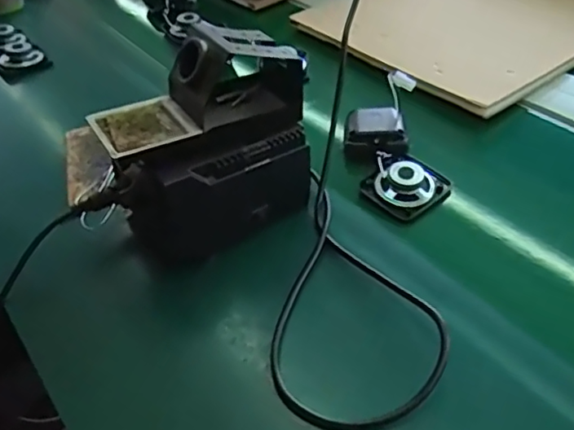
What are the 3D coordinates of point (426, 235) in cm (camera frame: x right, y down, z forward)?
(12.3, 1.8, 49.2)

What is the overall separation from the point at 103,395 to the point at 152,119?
21.7 centimetres

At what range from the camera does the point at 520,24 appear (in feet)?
2.62

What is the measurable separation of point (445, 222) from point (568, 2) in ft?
1.78

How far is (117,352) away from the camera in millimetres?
444

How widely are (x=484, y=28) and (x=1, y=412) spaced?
0.80m

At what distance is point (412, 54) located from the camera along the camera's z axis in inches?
27.52

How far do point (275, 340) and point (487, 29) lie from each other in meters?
0.59

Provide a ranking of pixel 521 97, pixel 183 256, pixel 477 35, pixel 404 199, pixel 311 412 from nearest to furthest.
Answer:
1. pixel 311 412
2. pixel 183 256
3. pixel 404 199
4. pixel 521 97
5. pixel 477 35

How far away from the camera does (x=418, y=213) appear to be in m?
0.51

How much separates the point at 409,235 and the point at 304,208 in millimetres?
97

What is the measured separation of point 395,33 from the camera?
76.3 cm

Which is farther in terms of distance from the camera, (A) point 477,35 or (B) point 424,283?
(A) point 477,35

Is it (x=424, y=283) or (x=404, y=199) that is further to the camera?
(x=404, y=199)

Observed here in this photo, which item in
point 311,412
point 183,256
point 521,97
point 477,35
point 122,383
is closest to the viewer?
point 311,412

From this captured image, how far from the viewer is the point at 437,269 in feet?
1.50

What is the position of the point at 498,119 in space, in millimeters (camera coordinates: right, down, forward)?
(233, -106, 615)

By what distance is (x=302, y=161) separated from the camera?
485 mm

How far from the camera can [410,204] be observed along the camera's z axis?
20.54 inches

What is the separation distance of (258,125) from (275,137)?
1.7 cm

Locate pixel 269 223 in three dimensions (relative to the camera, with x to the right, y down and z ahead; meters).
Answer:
(-0.016, 0.008, 0.495)

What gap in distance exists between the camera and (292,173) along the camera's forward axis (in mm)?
483

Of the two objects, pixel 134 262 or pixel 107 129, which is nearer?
pixel 107 129
